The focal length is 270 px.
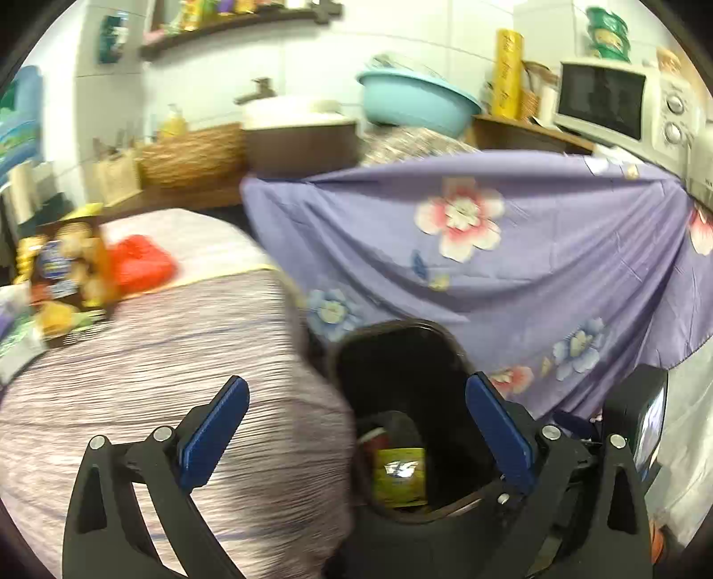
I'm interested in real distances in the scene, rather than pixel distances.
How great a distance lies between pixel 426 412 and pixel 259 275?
433 mm

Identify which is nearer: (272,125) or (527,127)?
(272,125)

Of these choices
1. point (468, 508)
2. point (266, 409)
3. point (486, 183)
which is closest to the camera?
point (266, 409)

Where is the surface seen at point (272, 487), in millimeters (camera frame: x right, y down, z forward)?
(-47, 106, 121)

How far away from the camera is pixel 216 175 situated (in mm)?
548

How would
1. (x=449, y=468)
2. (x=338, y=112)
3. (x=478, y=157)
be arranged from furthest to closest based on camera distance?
(x=338, y=112)
(x=449, y=468)
(x=478, y=157)

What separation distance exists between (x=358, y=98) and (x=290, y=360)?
948 millimetres

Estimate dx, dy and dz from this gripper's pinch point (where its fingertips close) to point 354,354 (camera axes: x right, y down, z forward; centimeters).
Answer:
(-0.6, 5.6, 31.0)

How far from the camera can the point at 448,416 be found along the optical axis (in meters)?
0.45

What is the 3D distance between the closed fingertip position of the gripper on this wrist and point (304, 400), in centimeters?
7.5

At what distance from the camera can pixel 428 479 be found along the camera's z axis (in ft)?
1.44

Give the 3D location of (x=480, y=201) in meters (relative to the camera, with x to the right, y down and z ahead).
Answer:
(0.218, -0.173, 0.432)

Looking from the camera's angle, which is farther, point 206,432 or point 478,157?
point 478,157

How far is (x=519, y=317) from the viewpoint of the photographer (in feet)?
1.51

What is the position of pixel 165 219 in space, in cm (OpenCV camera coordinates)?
(-34.6, -14.3, 38.8)

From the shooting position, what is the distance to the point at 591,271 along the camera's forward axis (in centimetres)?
34.0

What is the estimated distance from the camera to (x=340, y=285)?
24.34 inches

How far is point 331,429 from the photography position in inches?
7.94

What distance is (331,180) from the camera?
50.1cm

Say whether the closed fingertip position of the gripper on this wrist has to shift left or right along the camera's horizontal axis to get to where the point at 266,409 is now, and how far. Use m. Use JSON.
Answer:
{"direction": "left", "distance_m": 0.058}

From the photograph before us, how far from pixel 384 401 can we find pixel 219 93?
43.73 inches

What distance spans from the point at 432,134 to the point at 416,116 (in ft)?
0.25

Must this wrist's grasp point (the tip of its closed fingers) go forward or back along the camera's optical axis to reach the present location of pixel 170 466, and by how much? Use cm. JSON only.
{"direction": "back", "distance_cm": 7.8}

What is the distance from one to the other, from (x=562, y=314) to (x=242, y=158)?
781 mm

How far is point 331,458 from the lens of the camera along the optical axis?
18.3 cm

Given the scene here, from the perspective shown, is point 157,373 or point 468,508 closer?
point 157,373

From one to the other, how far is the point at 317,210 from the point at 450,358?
1.216 ft
